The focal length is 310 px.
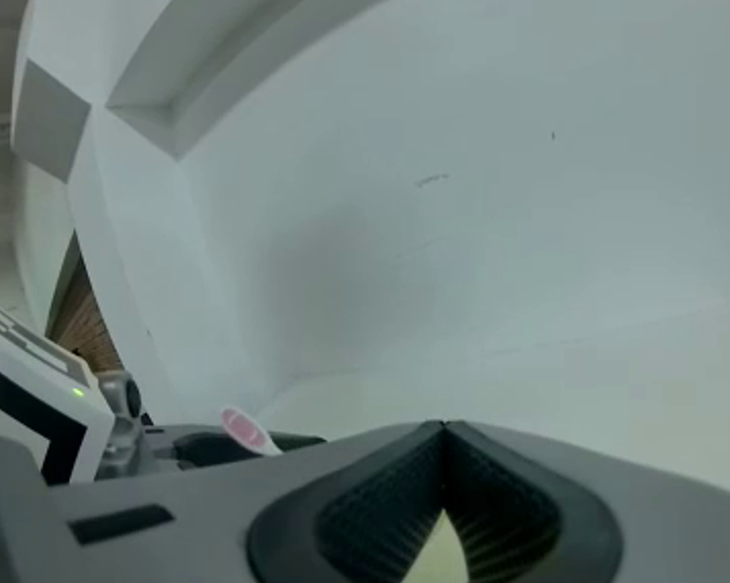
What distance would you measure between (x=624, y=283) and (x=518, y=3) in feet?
1.312

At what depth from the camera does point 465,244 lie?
0.414 m

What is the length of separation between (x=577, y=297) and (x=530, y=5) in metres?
0.399

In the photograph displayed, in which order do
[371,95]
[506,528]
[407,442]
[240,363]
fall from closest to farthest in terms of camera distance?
1. [506,528]
2. [407,442]
3. [371,95]
4. [240,363]

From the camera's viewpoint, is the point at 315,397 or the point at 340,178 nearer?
the point at 340,178

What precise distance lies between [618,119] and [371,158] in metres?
0.345

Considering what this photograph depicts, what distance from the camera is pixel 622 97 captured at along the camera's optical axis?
0.806 ft

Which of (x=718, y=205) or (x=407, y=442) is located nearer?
(x=407, y=442)

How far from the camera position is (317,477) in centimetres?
7.6

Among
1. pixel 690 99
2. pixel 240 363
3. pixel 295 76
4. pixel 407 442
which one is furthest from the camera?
pixel 240 363

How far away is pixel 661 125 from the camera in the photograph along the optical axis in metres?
0.230

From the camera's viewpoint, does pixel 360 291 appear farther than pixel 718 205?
Yes

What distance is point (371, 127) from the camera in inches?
16.92

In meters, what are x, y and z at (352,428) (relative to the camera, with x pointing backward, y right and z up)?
(-0.433, -0.023, -0.196)

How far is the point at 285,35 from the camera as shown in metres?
0.451

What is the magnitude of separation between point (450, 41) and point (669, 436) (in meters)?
0.517

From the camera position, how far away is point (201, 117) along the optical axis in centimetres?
61.6

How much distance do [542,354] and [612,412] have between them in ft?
0.497

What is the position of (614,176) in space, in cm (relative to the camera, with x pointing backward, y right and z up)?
(-28.3, 29.7, 14.2)

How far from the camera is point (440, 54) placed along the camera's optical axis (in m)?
0.343

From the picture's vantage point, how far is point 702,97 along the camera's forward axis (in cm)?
18.7

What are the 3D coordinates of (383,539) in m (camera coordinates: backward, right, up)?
(-0.076, 0.002, -0.070)

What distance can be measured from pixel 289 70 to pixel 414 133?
26.6 centimetres
